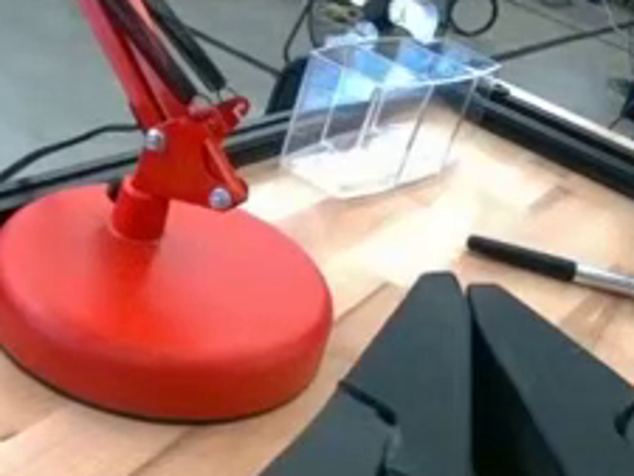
The 3D distance between the point at (170, 359) and the point at (452, 356) comes to 0.252 m.
In this image, the depth of the point at (46, 339) is roughly 0.326 m.
Taking depth into account, the point at (46, 339) and the point at (218, 378) are 0.061 m apart.
The image puts the point at (218, 378) at a depth of 0.335 m.
The point at (452, 356) lies at roughly 0.084 m from the camera.
